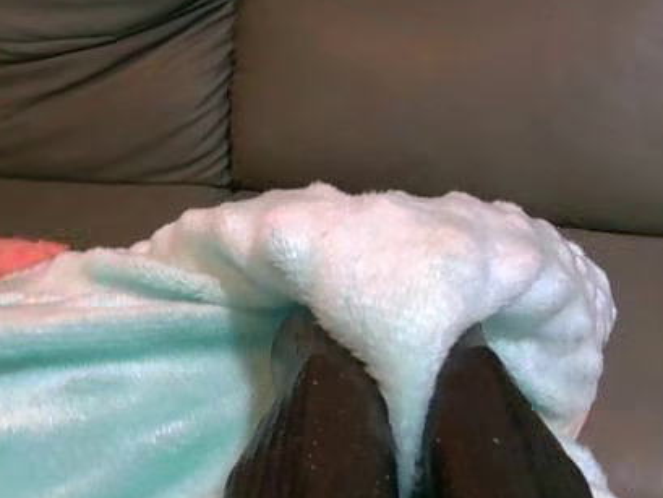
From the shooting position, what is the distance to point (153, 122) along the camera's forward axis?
2.871ft

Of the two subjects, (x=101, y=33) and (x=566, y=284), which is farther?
(x=101, y=33)

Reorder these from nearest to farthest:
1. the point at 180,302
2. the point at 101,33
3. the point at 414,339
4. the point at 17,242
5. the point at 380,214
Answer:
1. the point at 414,339
2. the point at 380,214
3. the point at 180,302
4. the point at 17,242
5. the point at 101,33

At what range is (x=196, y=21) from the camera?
868 mm

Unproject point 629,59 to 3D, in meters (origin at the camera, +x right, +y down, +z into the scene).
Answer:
(0.281, -0.178, 0.630)

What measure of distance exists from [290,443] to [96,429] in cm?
5.3

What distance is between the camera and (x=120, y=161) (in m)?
0.89

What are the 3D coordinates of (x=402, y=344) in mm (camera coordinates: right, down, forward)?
(8, 11, 73)

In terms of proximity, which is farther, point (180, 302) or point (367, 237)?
point (180, 302)

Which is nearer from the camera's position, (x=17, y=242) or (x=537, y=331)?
(x=537, y=331)

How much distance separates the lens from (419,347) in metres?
0.07

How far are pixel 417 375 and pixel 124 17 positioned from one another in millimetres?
890

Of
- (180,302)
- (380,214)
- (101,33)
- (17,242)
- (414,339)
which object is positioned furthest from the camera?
(101,33)

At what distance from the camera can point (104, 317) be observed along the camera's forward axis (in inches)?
4.47

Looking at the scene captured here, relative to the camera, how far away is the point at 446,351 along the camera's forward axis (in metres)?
0.07

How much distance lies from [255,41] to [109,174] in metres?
0.27

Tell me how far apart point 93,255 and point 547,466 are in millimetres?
97

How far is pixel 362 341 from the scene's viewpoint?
75 millimetres

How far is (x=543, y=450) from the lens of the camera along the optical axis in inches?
2.57

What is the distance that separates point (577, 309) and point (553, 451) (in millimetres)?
56

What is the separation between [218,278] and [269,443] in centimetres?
5.2

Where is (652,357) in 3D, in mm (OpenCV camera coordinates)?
(250, 85, 512)

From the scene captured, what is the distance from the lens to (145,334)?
0.11m
